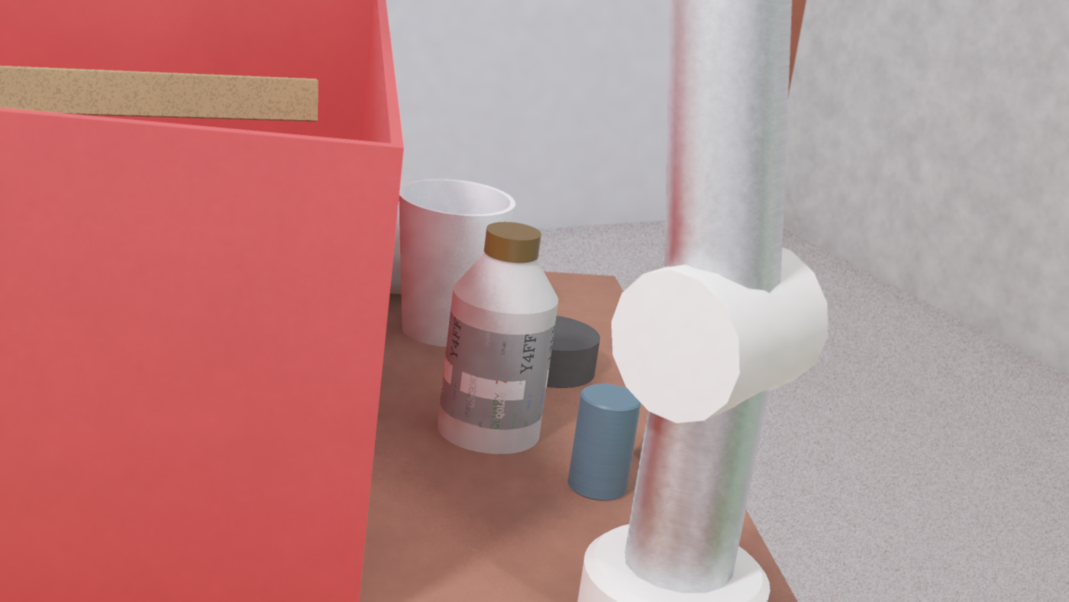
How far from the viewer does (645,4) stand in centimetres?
387.8

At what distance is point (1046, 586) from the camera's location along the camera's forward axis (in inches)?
100.48

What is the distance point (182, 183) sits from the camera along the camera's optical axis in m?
0.60

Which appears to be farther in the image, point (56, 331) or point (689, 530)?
point (689, 530)

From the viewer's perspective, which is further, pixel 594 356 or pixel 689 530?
pixel 594 356

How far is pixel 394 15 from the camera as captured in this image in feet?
11.58

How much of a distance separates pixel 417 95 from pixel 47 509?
3.04 m

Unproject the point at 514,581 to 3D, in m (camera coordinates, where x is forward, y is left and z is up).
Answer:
(0.741, 0.010, -0.133)

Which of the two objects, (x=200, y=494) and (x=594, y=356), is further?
(x=594, y=356)

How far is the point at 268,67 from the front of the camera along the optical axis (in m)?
0.99

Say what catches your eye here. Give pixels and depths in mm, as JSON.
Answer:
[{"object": "bottle", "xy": [498, 345], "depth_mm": 841}, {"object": "cylinder", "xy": [603, 441], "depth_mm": 815}]

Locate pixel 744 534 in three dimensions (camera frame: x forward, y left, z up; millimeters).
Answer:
(814, -109, -121)

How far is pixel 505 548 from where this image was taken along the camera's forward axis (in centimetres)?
76.9

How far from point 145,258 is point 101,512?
4.50 inches

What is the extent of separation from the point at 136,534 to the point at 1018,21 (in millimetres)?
3190

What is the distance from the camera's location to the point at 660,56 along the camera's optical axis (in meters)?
3.96

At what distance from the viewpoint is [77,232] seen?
0.60 meters

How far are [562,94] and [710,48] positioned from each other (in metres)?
3.26
